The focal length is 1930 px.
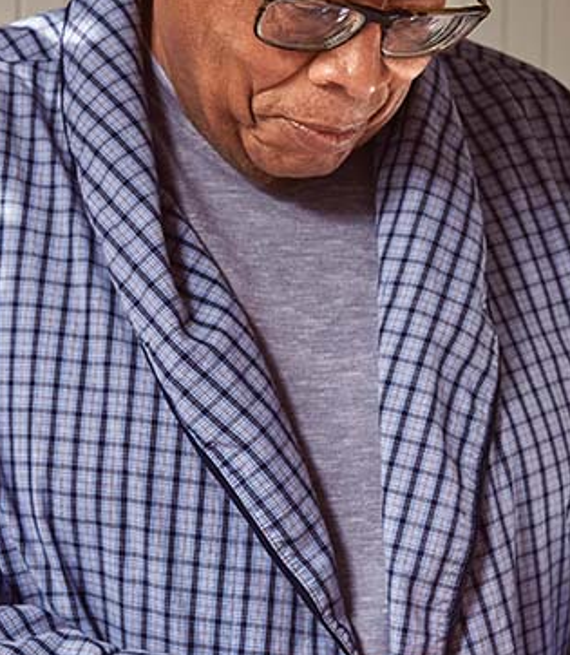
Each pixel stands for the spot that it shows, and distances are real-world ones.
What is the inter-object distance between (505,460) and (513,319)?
11 cm

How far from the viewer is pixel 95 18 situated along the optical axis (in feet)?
4.09

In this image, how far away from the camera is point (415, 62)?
1.13 m

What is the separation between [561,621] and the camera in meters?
1.30

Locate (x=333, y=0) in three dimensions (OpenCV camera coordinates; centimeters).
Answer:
(3, -18, 109)

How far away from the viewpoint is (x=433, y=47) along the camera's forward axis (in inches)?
44.1

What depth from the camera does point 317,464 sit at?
120 centimetres

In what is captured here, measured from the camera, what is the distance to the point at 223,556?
3.80ft

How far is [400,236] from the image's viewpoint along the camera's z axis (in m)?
1.25

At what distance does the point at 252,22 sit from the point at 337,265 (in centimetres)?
20

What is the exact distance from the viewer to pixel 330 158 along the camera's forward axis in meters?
1.16

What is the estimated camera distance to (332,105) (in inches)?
44.2

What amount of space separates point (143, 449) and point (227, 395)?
0.20 feet

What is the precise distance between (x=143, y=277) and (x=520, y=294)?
283mm

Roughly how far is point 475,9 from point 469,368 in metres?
0.25

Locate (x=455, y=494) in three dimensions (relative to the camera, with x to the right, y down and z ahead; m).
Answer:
(0.11, 0.10, 1.19)

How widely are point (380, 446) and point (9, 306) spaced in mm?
247

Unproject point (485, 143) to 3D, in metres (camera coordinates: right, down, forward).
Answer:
(0.14, -0.13, 1.37)
